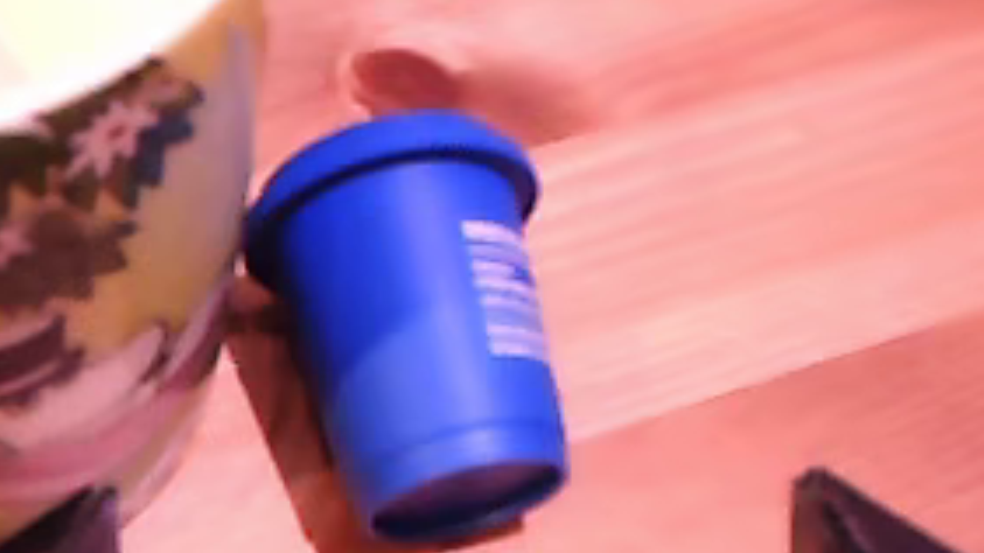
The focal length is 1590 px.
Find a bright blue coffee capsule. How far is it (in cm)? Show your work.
Position in the image: (386, 232)
Endpoints: (381, 120), (425, 541)
Size in pixels = √((425 - 381)² + (541 - 120)²) = 423 px
Real size ≈ 4.8 cm
Depth = focal length × real size / size in pixels = 1590 × 4.8 / 423 = 18.0 cm
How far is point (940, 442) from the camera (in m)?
0.199
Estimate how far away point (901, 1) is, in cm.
25.7
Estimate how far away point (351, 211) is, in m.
0.178
